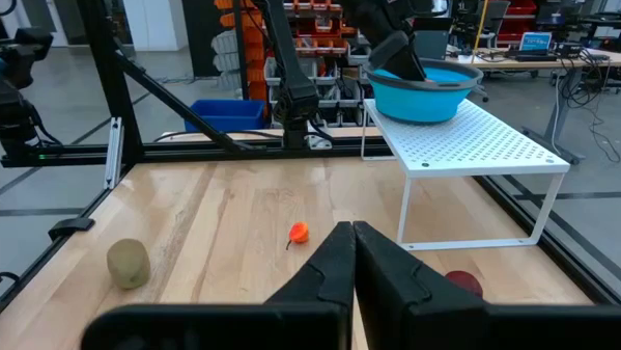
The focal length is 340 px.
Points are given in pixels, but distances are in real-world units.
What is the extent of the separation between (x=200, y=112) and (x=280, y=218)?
7.043 ft

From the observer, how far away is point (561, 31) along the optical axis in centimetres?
255.0

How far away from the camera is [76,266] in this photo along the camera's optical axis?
18.56 inches

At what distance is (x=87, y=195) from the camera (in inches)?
84.07

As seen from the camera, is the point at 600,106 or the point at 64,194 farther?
the point at 600,106

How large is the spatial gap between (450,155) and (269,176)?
1.201ft

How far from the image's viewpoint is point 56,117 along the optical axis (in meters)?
3.077

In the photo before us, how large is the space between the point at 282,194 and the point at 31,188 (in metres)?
2.399

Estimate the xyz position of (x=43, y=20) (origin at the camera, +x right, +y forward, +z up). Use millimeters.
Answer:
(-3592, 4559, 2074)

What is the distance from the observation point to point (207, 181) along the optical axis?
0.679 m

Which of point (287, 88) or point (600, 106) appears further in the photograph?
point (600, 106)

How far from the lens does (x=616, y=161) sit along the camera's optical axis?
255.2 centimetres

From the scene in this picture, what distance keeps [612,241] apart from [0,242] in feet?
10.660

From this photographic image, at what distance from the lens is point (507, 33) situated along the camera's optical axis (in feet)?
12.223

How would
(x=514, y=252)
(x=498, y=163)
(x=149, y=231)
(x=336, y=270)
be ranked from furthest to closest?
(x=149, y=231)
(x=514, y=252)
(x=498, y=163)
(x=336, y=270)

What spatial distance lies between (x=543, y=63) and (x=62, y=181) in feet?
10.887

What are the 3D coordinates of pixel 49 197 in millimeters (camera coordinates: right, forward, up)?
(-1652, 2135, -145)

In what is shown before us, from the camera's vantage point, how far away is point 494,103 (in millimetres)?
3661

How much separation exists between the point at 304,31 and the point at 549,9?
333.0 centimetres

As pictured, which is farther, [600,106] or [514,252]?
[600,106]

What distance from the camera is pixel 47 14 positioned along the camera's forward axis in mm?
4551

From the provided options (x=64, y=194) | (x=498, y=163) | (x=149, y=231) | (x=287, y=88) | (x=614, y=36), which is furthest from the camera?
(x=614, y=36)

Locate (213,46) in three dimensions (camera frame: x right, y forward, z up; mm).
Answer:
(-732, 2537, 966)
